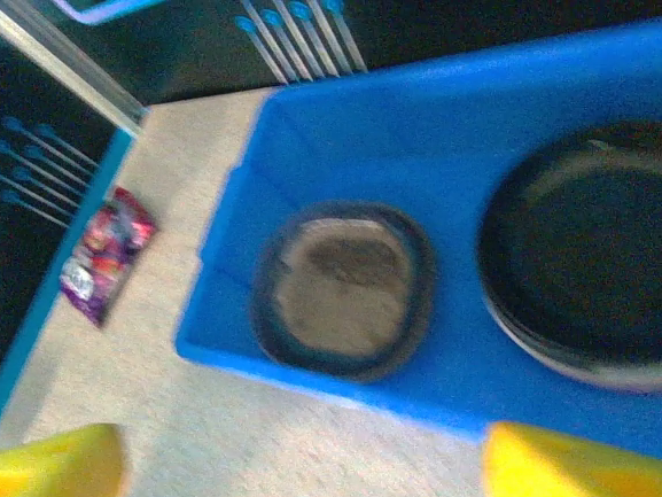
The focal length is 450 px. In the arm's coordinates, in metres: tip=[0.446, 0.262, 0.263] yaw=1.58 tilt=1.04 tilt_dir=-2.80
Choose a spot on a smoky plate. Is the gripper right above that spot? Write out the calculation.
Smoky plate: pixel (348, 288)
Spot straight below the gripper: (495, 495)
Error right in the picture ≈ -0.081 m
Error up in the picture ≈ 0.157 m
Picture right, in the arm's axes = (cos(yaw), sin(yaw)) = (cos(1.58), sin(1.58)) = (-0.009, 1.000)
Picture up, in the arm's axes = (-sin(yaw), cos(yaw)) = (-1.000, -0.009)
Move = error right * picture right + error up * picture up = -0.081 * (-0.009, 1.000) + 0.157 * (-1.000, -0.009) = (-0.156, -0.082) m
Goal = tip + move = (0.446, 0.262) + (-0.156, -0.082) = (0.290, 0.180) m
Distance to move = sqrt((-0.156)^2 + (-0.082)^2) = 0.176 m
Lined up (within 0.02 m)? 0.176 >= 0.02, so no
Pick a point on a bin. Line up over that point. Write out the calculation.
Bin: pixel (410, 126)
Spot straight below the gripper: (495, 495)
Error right in the picture ≈ -0.003 m
Error up in the picture ≈ 0.268 m
Picture right, in the arm's axes = (cos(yaw), sin(yaw)) = (cos(1.58), sin(1.58)) = (-0.009, 1.000)
Picture up, in the arm's axes = (-sin(yaw), cos(yaw)) = (-1.000, -0.009)
Move = error right * picture right + error up * picture up = -0.003 * (-0.009, 1.000) + 0.268 * (-1.000, -0.009) = (-0.268, -0.005) m
Goal = tip + move = (0.446, 0.262) + (-0.268, -0.005) = (0.178, 0.257) m
Distance to move = sqrt((-0.268)^2 + (-0.005)^2) = 0.268 m
Lined up before the move (within 0.02 m)? 0.268 >= 0.02, so no
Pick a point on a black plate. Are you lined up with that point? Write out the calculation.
Black plate: pixel (582, 253)
Spot straight below the gripper: (495, 495)
Error right in the picture ≈ 0.084 m
Error up in the picture ≈ 0.131 m
Picture right, in the arm's axes = (cos(yaw), sin(yaw)) = (cos(1.58), sin(1.58)) = (-0.009, 1.000)
Picture up, in the arm's axes = (-sin(yaw), cos(yaw)) = (-1.000, -0.009)
Move = error right * picture right + error up * picture up = 0.084 * (-0.009, 1.000) + 0.131 * (-1.000, -0.009) = (-0.132, 0.083) m
Goal = tip + move = (0.446, 0.262) + (-0.132, 0.083) = (0.314, 0.345) m
Distance to move = sqrt((-0.132)^2 + 0.083^2) = 0.156 m
Lined up (within 0.02 m)? 0.156 >= 0.02, so no
